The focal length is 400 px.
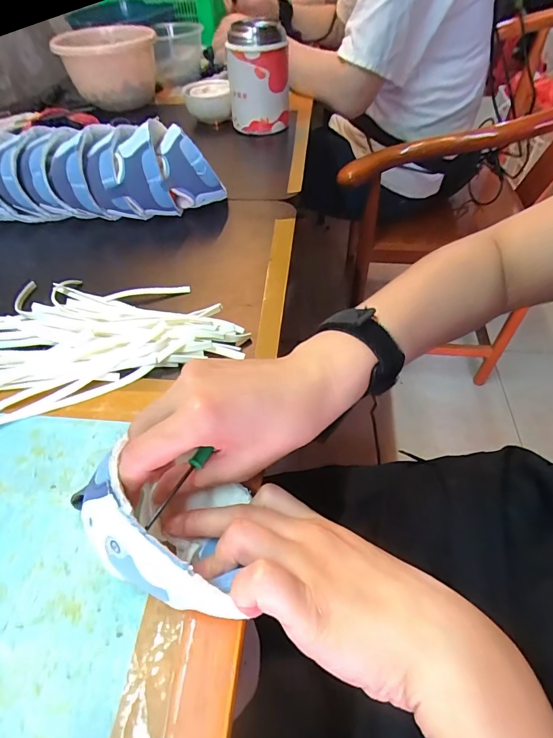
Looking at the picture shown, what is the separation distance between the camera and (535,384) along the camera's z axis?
1.300 m

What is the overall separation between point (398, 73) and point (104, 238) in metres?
0.679

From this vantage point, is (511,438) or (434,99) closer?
(434,99)

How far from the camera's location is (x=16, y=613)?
21.5 cm

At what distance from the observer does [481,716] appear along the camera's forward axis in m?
0.145

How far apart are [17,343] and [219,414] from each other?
0.813 feet

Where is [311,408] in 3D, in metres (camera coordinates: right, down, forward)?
(0.020, 0.022, 0.223)

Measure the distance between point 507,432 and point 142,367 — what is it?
3.852 feet

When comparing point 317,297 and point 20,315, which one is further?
point 317,297

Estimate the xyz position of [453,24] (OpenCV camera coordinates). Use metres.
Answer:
(0.323, -0.629, 0.721)

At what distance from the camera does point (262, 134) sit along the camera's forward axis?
2.136 ft

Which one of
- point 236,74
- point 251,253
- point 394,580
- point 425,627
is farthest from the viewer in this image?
point 236,74

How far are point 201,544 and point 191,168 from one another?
0.387 meters

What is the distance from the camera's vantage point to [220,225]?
0.493 m

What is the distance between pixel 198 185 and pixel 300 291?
1.195 meters

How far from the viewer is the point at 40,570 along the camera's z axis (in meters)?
0.228

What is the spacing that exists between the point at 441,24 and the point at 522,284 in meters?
0.709

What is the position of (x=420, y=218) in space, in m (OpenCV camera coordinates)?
(0.389, -0.406, 1.065)

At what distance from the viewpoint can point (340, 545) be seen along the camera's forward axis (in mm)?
198

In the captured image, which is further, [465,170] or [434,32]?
[465,170]

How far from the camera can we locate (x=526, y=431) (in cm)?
108.0

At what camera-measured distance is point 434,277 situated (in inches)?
11.96

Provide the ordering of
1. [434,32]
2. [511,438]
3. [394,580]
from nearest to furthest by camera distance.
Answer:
[394,580]
[434,32]
[511,438]
